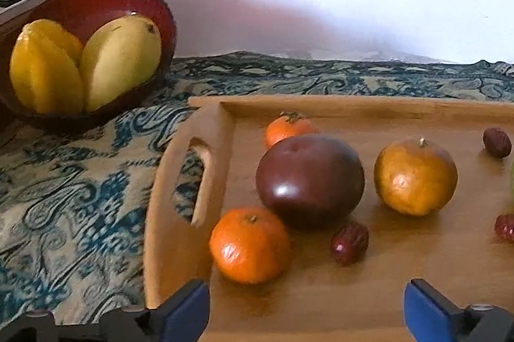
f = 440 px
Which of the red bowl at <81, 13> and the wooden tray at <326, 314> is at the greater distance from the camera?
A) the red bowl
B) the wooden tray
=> A
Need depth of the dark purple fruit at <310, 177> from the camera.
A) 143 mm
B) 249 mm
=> B
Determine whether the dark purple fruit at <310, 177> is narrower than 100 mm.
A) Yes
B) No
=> A
